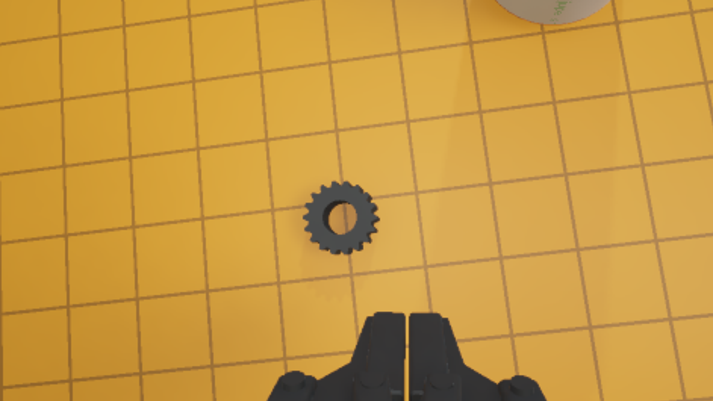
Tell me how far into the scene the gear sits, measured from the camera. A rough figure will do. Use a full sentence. Looking through the camera, the gear is about 21 cm away.
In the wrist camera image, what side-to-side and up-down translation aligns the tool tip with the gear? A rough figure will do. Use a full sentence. To point right at the gear, I need to shift 4 cm left and 1 cm up.
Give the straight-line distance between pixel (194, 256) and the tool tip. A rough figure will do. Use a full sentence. From the end effector fingertips to pixel (194, 256) it is 13 cm.
